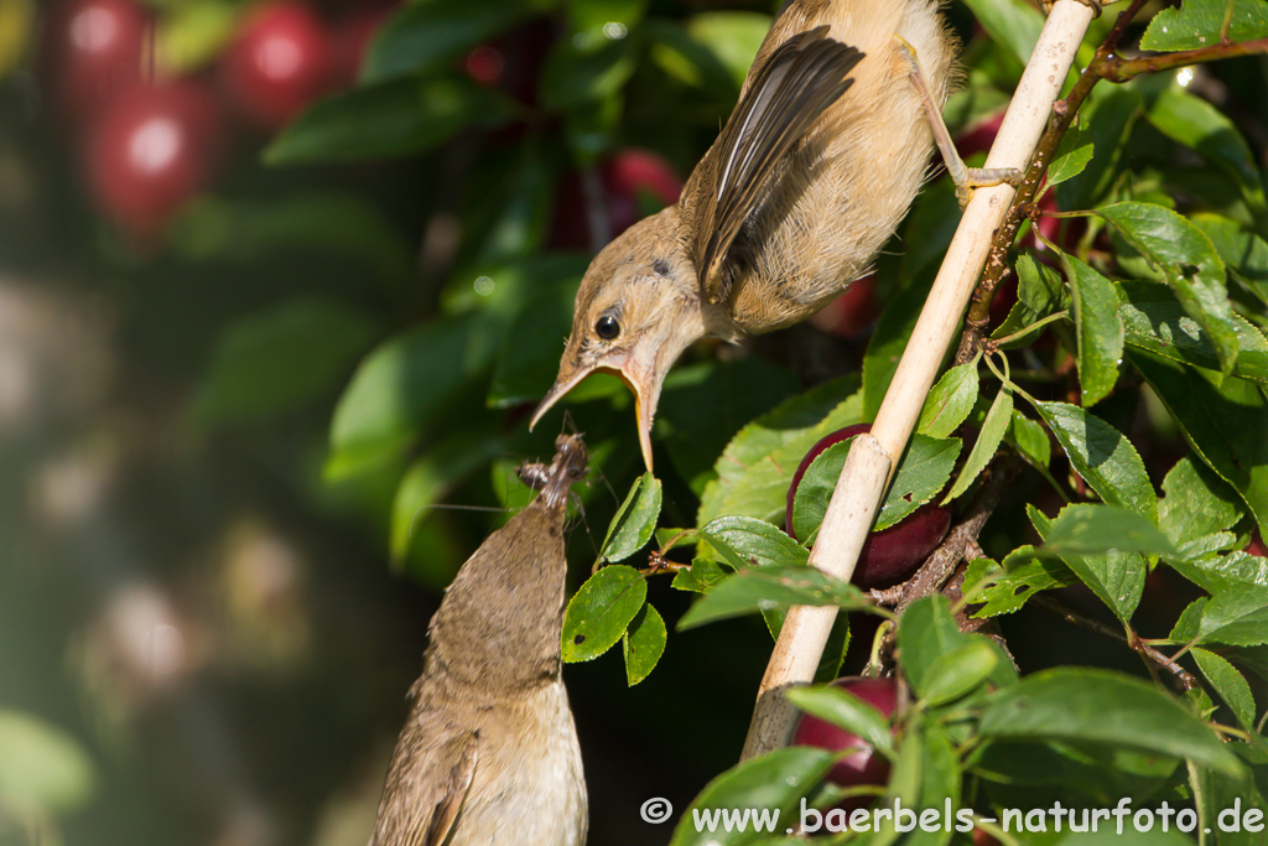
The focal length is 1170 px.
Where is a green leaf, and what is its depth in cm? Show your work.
Position in the image: (1103, 716)
Endpoints: (992, 695), (1235, 756)
Apparent span = √((1235 - 992)² + (756 - 695)²) = 251 px
Physical span ≈ 3.4 cm
Distance from the camera = focal length × physical span / apparent span = 1170 × 3.4 / 251 = 15.8 cm
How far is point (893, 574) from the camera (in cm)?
22.0
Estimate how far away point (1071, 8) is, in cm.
21.0
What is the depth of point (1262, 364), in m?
0.20
